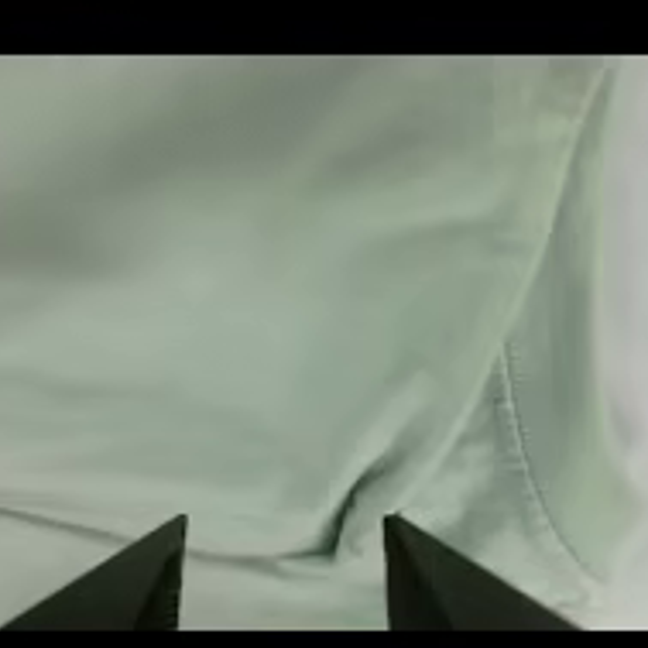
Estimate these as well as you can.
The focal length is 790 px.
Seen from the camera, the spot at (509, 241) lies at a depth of 215 mm.
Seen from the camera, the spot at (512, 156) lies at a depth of 208 mm.
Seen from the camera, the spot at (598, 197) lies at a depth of 209 mm.
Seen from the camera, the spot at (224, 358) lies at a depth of 236 mm.
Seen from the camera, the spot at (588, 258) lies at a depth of 214 mm.
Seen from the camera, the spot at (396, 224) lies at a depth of 218 mm.
